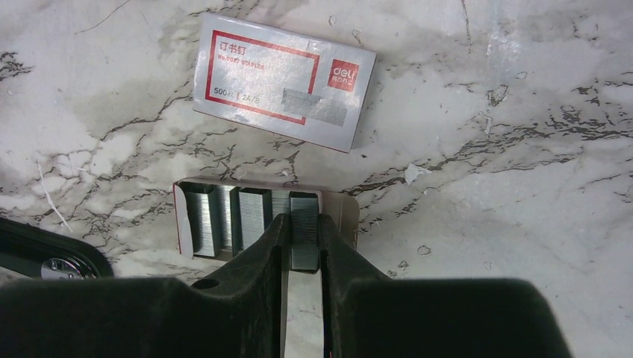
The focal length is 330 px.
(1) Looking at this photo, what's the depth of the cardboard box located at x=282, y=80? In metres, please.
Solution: 0.125 metres
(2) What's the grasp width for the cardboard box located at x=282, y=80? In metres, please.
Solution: 0.038 metres
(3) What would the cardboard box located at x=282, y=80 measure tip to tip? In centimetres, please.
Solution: 6.7 centimetres
